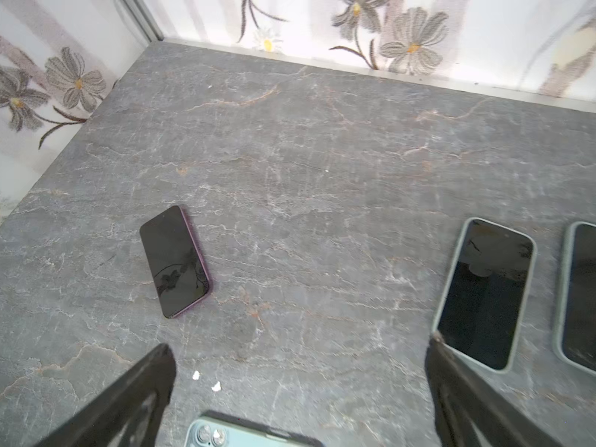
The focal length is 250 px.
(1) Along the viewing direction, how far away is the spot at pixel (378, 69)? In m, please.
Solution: Around 0.467 meters.
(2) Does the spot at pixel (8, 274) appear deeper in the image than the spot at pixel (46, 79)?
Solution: No.
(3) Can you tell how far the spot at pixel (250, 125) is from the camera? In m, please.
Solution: Around 0.439 meters.
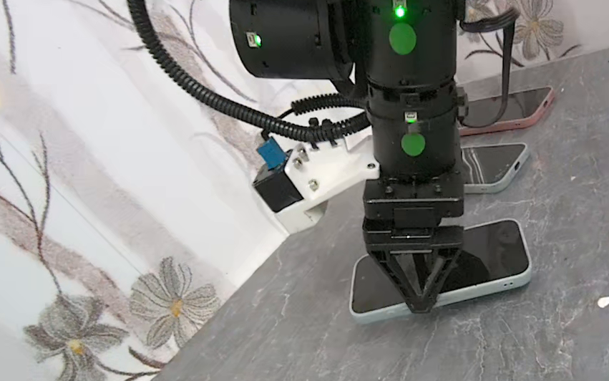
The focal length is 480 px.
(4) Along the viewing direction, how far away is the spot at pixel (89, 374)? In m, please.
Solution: Around 0.613 meters.
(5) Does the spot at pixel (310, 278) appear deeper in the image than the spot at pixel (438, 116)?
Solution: Yes.
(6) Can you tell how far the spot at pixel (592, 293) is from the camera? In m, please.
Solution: Around 0.298 meters.
